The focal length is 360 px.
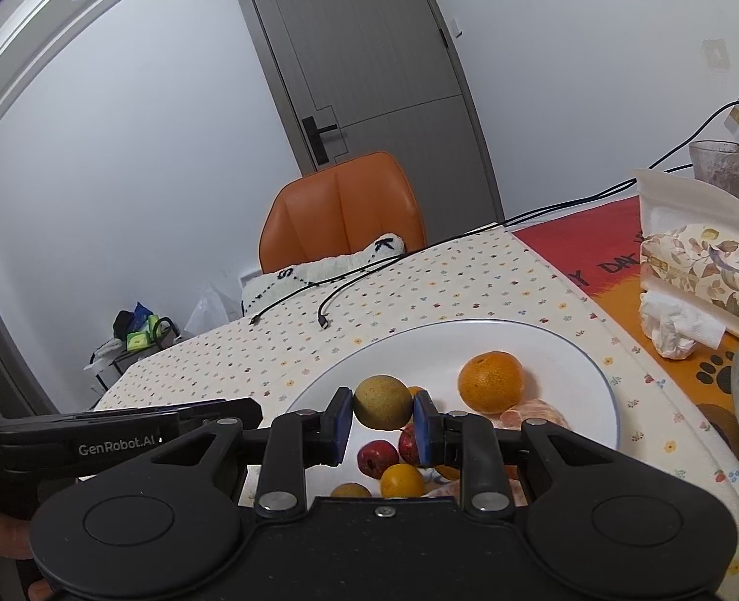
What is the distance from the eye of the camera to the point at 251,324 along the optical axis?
53.3cm

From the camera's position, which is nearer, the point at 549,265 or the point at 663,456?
the point at 663,456

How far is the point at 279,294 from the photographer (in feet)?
2.895

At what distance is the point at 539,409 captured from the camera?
7.14 inches

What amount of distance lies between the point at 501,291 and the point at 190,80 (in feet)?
5.889

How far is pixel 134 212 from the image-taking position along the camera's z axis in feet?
5.250

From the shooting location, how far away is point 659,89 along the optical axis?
470 mm

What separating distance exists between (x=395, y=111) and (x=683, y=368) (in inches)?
64.46

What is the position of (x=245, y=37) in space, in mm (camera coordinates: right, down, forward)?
(-609, -1259, 1319)

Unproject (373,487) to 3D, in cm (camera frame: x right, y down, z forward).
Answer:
(0.2, 11.4, 20.1)

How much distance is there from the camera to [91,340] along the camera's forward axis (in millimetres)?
1850

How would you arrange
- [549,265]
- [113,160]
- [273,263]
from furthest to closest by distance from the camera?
[113,160]
[273,263]
[549,265]

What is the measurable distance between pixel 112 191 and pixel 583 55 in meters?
2.132

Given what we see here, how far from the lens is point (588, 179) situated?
90.8 centimetres

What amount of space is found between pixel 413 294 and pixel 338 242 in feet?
1.900

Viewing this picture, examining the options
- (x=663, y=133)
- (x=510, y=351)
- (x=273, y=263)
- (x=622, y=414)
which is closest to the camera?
(x=622, y=414)

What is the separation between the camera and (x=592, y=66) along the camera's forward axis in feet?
2.114

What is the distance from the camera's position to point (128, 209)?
1.590 metres

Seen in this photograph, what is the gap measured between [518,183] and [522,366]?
1433 millimetres

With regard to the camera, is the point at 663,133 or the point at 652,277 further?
the point at 663,133

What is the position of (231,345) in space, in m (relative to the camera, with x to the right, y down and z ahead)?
(-0.198, 0.063, 0.489)

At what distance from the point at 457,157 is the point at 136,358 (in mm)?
2016

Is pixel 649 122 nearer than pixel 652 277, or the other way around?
pixel 652 277
